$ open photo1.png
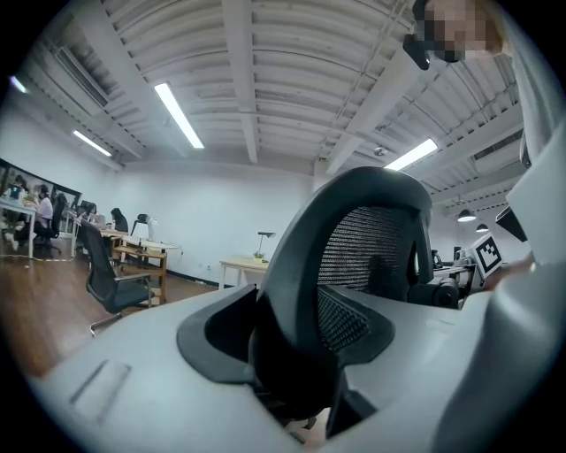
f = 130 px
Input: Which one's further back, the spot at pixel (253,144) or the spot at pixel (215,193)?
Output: spot at pixel (215,193)
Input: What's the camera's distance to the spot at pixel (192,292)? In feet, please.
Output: 6.0
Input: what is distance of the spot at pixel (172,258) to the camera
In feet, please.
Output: 7.4
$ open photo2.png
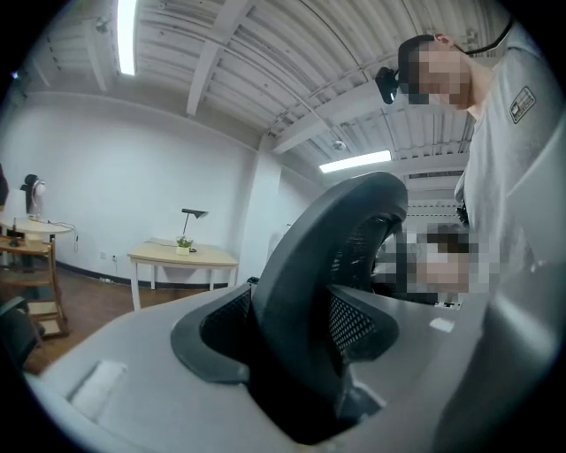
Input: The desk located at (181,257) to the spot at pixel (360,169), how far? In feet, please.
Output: 12.4
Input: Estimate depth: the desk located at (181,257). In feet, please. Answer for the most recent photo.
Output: 3.2
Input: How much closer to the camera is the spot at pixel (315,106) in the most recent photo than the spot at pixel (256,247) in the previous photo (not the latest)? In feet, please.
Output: 3.2
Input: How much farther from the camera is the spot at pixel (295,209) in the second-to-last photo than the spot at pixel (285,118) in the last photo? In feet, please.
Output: 2.8
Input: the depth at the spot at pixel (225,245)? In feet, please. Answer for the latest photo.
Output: 6.9
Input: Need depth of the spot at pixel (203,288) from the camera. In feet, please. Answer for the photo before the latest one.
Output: 6.9
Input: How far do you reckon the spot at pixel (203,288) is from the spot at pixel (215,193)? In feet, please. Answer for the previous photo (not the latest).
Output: 6.2
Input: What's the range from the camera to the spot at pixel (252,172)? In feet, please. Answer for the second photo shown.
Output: 7.6
